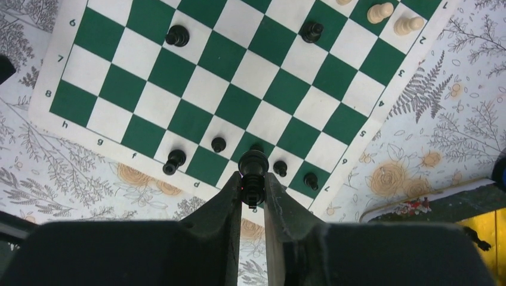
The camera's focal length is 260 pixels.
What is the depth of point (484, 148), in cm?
30.3
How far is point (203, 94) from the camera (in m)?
0.264
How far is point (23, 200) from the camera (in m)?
0.285
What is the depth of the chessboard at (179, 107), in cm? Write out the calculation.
Real size ~ 37.4 cm
Edge pixels: (30, 107), (390, 107)
Size in pixels = 390 - 30 = 360 px
Distance from the camera = focal length * real size / size in pixels = 260 * 37.4 / 360 = 27.0 cm
